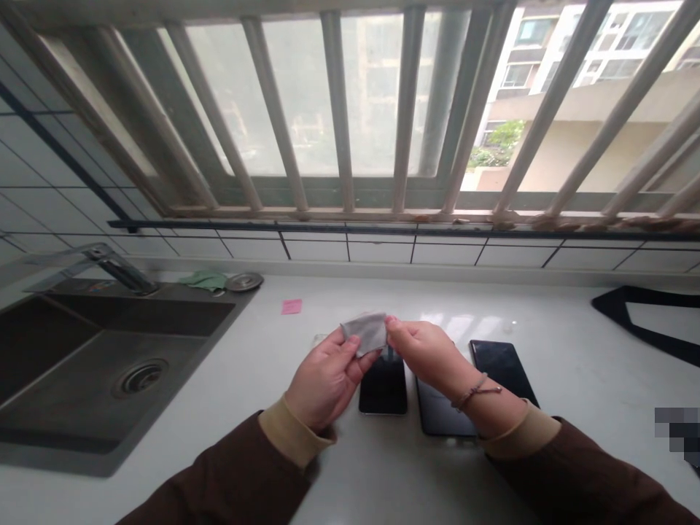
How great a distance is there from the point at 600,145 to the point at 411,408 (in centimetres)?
58.9

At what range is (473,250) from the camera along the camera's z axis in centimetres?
50.4

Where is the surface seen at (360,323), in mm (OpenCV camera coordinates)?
(15, 112, 319)

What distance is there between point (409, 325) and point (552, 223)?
394 mm

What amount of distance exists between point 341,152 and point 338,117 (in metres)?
0.061

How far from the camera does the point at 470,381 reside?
0.803 ft

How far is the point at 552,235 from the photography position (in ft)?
1.452

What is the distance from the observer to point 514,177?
39.5 cm

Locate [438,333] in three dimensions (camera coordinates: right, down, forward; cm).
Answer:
(11.4, 12.2, 29.2)

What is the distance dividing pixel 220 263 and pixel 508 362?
692 millimetres

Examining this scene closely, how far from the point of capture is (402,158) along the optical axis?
390mm

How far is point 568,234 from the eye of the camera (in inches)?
17.18

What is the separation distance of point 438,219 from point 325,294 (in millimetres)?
373

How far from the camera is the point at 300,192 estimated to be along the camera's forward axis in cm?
48.3

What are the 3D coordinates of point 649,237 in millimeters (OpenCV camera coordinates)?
(586, -64, 414)

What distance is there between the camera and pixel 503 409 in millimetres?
224

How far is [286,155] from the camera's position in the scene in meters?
0.422

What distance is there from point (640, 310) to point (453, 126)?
23.79 inches
